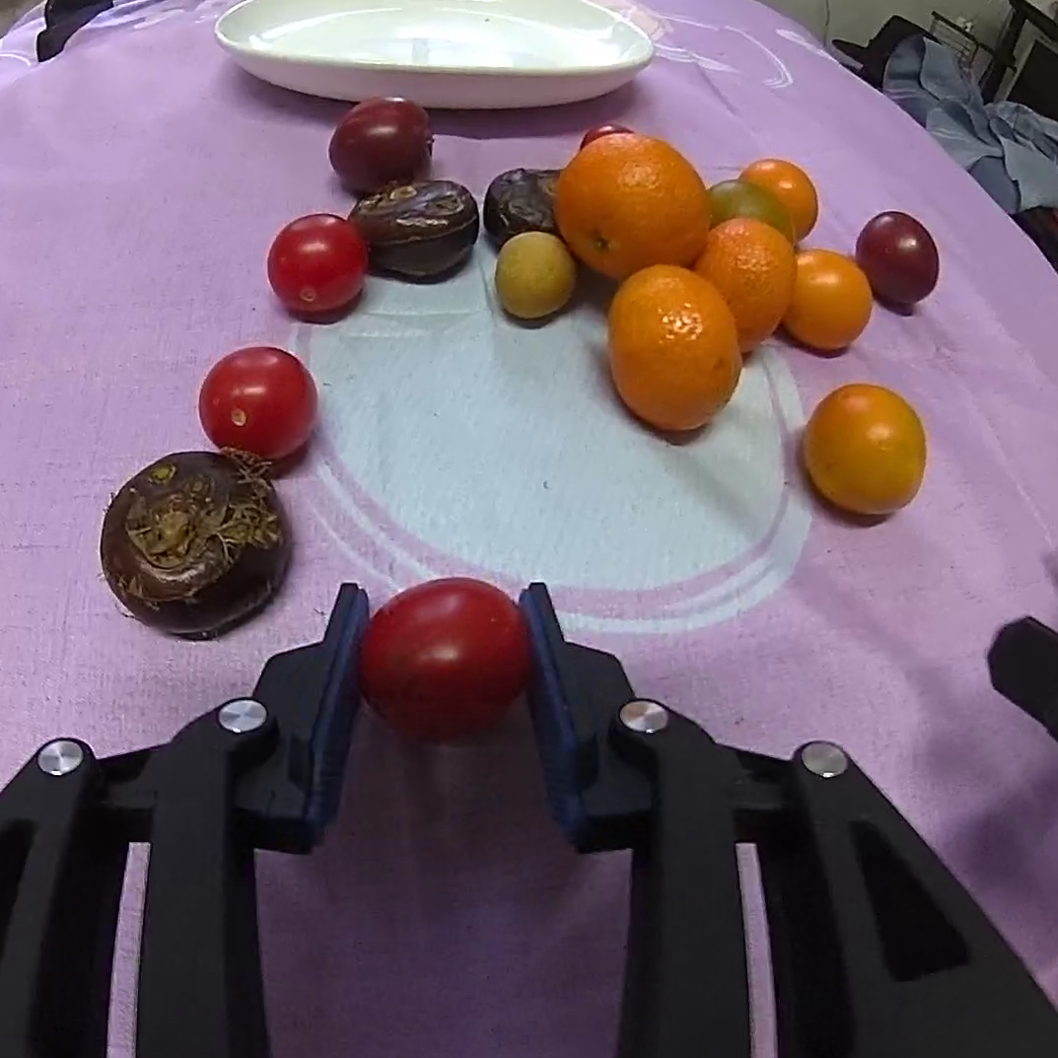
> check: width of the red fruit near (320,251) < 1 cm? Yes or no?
no
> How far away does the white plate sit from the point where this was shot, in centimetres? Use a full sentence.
Relative to the camera, the white plate sits at a depth of 32.8 cm.
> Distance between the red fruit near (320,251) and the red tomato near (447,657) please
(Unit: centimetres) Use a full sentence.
The straight-line distance between the red fruit near (320,251) and the red tomato near (447,657) is 11.9 cm.
